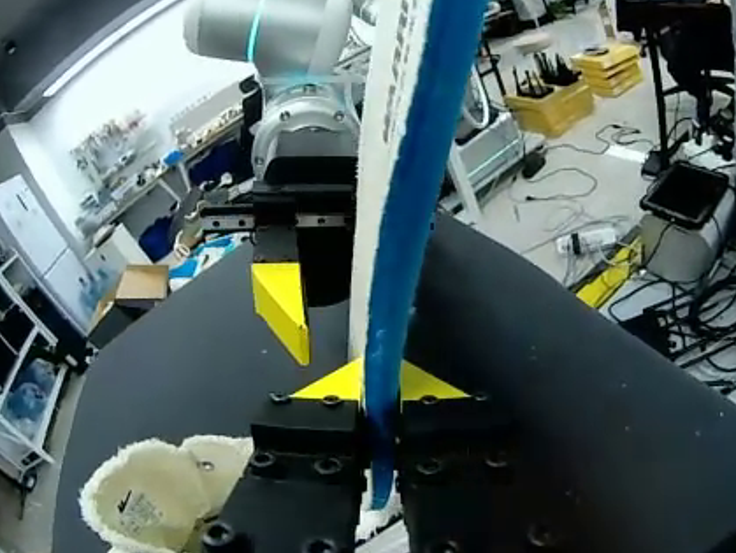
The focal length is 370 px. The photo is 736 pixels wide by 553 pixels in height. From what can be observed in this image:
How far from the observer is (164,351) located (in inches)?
18.83

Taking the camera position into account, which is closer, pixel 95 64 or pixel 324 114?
pixel 324 114

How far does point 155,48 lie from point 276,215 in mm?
4817

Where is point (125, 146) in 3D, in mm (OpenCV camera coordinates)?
(-3057, -1503, 3708)

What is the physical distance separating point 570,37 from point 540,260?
371.9 centimetres

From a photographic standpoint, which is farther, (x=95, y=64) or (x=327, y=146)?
(x=95, y=64)

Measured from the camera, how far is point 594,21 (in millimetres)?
3334

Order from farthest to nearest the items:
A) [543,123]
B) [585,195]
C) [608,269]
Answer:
[543,123] > [585,195] > [608,269]

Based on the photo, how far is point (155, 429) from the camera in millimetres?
355

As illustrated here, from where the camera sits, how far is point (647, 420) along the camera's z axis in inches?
6.16

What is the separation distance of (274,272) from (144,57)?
16.048 ft

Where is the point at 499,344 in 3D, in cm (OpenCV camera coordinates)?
(9.3, 5.1, 25.2)

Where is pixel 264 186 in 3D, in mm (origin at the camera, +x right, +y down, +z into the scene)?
(-59, -49, 199)

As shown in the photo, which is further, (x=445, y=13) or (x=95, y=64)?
(x=95, y=64)

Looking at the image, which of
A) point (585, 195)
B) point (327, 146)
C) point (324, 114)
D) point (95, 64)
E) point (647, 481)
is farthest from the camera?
point (95, 64)

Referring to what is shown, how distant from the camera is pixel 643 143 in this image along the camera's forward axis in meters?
1.413

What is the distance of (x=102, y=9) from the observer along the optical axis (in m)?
2.518

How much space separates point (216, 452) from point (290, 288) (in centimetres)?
10.8

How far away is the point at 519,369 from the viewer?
0.755ft

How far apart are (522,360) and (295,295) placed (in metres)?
0.170

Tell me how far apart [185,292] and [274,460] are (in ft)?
2.007

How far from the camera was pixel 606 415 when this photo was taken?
174mm

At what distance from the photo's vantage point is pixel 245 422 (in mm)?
309
